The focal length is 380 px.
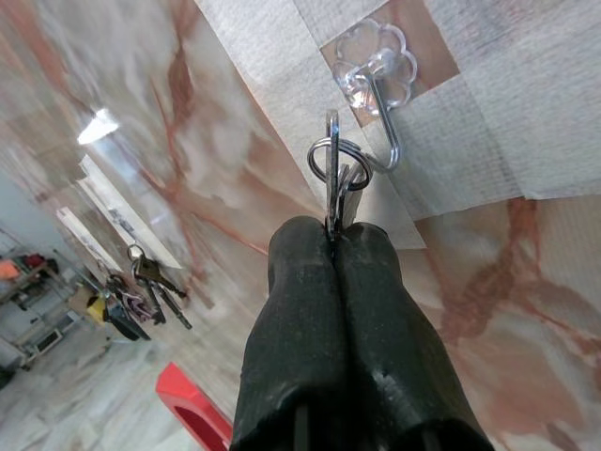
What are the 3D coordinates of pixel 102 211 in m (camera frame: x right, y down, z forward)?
(-0.188, -0.013, 0.349)

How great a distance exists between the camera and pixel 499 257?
0.337ft

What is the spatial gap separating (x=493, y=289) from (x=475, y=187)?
0.121 ft

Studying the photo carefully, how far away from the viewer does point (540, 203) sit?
3.38 inches

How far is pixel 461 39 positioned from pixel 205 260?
213 millimetres

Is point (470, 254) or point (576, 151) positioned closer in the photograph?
point (576, 151)

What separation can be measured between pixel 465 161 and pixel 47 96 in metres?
0.286

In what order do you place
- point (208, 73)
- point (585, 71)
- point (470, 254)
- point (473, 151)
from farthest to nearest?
point (208, 73), point (470, 254), point (473, 151), point (585, 71)

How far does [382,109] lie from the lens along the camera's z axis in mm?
95

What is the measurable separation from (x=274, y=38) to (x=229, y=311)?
221 mm

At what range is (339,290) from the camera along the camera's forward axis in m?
0.073

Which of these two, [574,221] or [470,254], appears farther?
[470,254]

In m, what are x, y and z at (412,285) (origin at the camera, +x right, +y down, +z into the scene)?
(0.037, 0.021, 0.132)

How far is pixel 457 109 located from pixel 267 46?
5.6 cm

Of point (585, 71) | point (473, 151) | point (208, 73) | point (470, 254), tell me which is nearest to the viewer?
point (585, 71)

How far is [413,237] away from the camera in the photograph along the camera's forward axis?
115mm

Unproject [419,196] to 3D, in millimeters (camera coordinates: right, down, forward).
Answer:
(31, -8, 104)

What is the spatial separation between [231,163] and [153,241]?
177mm

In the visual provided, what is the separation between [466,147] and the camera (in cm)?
8.8

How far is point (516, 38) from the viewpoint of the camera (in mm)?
70

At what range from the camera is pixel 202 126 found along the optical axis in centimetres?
15.6

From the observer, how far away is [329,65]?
0.098 m

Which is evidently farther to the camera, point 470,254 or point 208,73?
point 208,73
